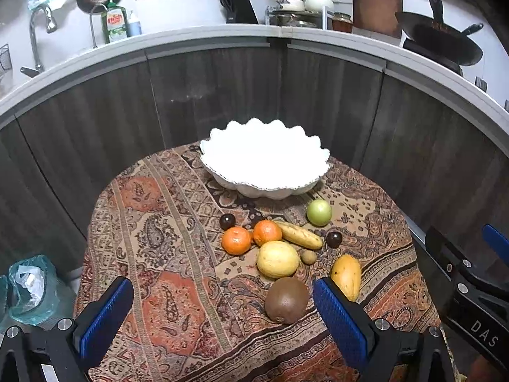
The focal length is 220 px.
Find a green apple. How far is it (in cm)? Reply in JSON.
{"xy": [319, 212], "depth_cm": 35.6}
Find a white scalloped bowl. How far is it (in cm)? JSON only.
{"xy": [258, 159], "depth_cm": 51.7}
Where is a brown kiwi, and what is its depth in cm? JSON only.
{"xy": [288, 294], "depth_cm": 24.7}
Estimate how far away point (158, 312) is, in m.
0.281
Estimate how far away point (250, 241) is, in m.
0.339
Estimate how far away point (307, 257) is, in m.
0.317
